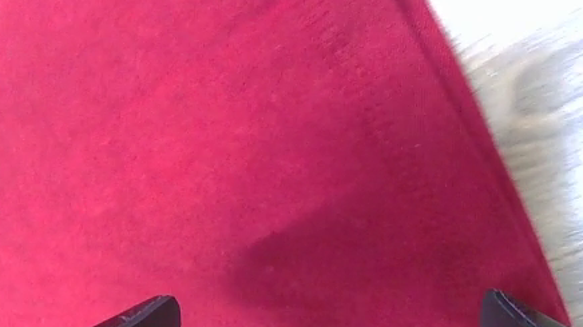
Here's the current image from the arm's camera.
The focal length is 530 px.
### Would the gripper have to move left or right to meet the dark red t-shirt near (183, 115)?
Left

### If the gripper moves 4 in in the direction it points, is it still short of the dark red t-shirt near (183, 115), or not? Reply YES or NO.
NO

